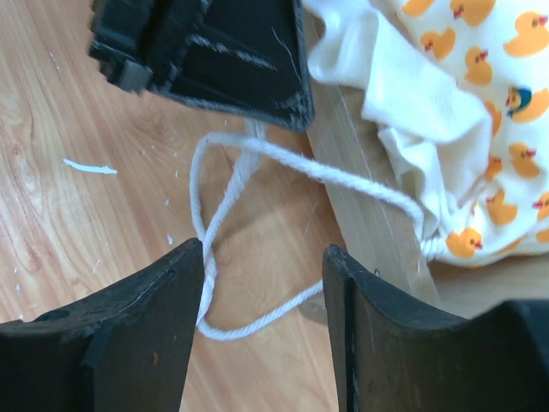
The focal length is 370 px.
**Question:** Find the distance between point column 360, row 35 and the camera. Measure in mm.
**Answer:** 143 millimetres

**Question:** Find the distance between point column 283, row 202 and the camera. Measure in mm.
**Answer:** 283 millimetres

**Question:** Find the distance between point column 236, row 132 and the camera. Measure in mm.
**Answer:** 267 millimetres

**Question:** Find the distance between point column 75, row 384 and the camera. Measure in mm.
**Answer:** 60 millimetres

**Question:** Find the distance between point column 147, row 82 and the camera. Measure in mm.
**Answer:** 121 millimetres

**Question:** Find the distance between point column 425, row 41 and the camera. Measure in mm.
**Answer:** 164 millimetres

